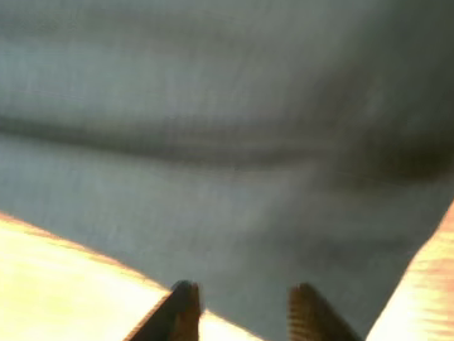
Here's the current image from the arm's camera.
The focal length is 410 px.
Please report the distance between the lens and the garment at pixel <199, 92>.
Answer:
16.3 centimeters
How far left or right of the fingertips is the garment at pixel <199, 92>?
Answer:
1.7 centimeters left
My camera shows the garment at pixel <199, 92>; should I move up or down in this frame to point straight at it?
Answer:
up
